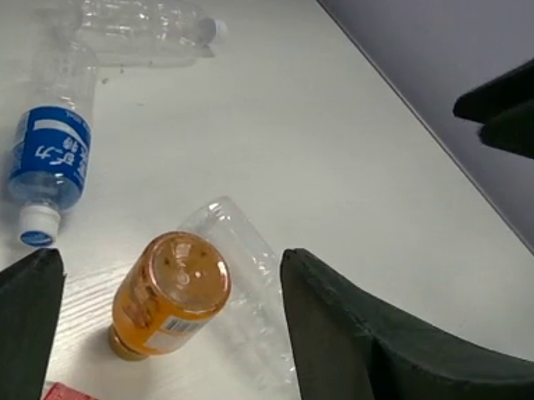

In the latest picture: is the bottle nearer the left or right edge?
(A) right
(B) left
B

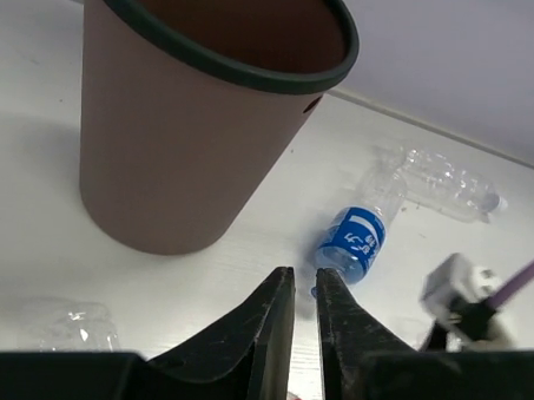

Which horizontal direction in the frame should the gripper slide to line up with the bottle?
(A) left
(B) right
B

